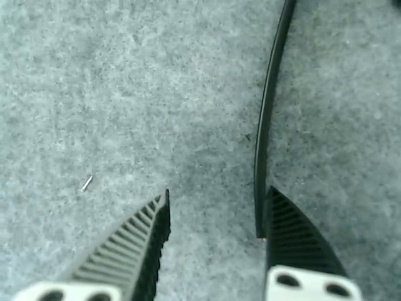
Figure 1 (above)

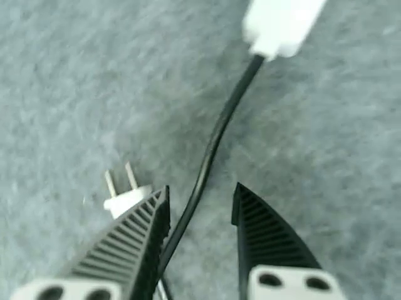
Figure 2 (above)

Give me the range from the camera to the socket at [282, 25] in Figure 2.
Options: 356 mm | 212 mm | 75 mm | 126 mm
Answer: 126 mm
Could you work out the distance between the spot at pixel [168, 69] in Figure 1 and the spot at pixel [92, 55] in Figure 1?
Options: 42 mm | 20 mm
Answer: 42 mm
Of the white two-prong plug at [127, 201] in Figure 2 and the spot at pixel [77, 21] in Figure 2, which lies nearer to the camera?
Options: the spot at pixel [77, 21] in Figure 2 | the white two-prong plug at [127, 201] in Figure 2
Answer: the white two-prong plug at [127, 201] in Figure 2
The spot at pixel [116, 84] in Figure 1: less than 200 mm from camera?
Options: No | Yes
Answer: Yes
